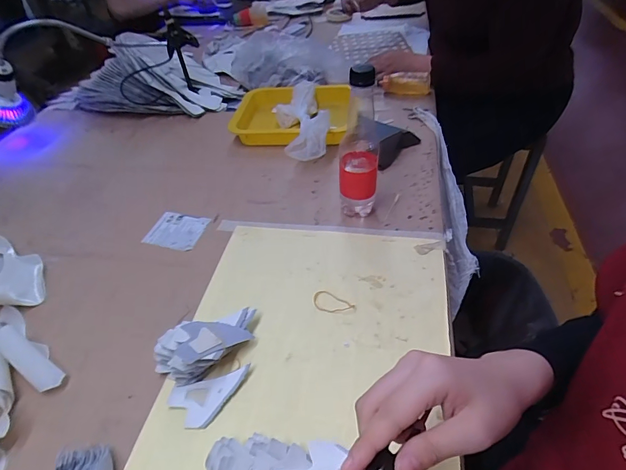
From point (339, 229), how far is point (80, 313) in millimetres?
369

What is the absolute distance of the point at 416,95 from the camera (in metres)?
0.921

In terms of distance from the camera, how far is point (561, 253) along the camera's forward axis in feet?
4.620

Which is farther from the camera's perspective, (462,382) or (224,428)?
(224,428)

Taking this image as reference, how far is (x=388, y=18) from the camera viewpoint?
139.9 centimetres

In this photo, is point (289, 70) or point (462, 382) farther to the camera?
point (289, 70)

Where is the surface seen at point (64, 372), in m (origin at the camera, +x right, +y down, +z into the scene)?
(-0.284, 0.157, 0.426)

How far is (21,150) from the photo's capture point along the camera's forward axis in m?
0.803

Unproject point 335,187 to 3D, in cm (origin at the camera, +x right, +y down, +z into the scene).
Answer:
(3.7, -7.9, 62.7)

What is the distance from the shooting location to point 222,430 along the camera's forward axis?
377 millimetres

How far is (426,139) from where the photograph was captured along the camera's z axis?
71.0cm

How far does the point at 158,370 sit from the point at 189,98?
2.155 ft

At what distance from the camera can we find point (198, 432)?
37.7 centimetres

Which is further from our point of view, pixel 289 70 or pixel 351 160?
pixel 289 70

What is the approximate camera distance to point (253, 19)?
140.5cm

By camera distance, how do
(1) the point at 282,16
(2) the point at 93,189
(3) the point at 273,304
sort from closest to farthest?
(3) the point at 273,304
(2) the point at 93,189
(1) the point at 282,16

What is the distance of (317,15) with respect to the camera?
151.1 cm

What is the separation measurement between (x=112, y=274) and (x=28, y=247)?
0.185 metres

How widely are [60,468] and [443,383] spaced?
34.9 centimetres

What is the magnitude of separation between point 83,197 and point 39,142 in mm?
256

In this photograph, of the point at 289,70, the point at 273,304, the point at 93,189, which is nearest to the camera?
the point at 273,304

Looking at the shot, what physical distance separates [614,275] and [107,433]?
53.4 cm

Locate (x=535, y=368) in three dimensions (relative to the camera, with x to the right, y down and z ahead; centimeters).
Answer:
(16.9, 10.1, 28.4)
